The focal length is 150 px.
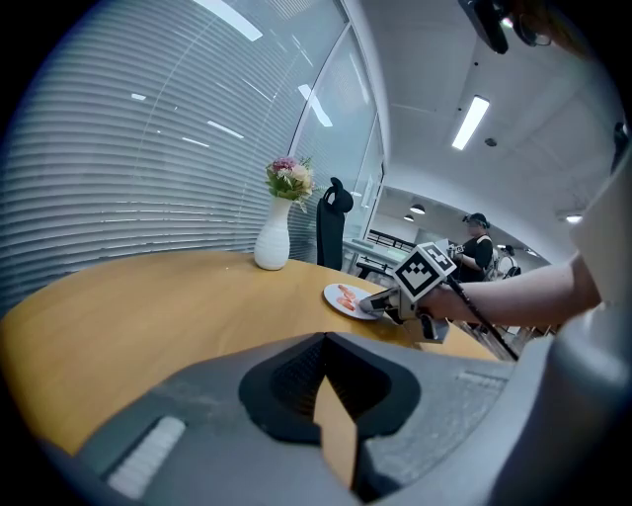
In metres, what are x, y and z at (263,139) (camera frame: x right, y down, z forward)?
(-0.213, -0.446, 0.472)

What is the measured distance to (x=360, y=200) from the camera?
1923mm

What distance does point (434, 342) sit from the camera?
7.90 inches

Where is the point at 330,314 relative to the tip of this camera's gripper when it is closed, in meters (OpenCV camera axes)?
(0.016, 0.067, 0.176)

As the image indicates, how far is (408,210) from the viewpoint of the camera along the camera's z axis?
144.74 inches

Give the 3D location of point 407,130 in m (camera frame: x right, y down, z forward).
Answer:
(1.858, -2.595, 2.297)

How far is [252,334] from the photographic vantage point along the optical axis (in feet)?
0.61

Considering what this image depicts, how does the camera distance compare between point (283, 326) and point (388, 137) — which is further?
point (388, 137)

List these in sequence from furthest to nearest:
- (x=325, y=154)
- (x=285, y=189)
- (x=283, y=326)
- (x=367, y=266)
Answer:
1. (x=367, y=266)
2. (x=325, y=154)
3. (x=285, y=189)
4. (x=283, y=326)

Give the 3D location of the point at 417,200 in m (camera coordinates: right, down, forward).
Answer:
(2.670, -1.484, 3.464)

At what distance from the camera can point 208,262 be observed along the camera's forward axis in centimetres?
34.3

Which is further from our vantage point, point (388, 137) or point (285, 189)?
point (388, 137)

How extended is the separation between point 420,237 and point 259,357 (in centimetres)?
481.0

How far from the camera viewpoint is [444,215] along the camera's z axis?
10.743 feet

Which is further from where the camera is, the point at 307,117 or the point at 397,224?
the point at 397,224

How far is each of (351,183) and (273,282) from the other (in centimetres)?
139.0

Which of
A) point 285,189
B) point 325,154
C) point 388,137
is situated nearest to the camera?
point 285,189

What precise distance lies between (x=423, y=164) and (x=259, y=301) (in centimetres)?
411.5

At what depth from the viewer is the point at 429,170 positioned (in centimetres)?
267.6

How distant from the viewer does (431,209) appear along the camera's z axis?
3.40 m

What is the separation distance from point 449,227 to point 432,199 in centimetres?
125.2

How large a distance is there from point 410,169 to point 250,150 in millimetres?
3754

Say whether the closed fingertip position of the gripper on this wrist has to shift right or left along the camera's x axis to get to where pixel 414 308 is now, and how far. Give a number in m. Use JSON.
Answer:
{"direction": "right", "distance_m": 0.148}

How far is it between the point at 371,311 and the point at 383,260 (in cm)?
120.5

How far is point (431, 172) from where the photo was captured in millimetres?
2672

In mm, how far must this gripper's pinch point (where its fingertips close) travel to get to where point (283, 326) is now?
143

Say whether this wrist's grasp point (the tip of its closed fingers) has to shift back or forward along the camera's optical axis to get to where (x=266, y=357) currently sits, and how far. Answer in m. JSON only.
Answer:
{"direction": "back", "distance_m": 0.043}
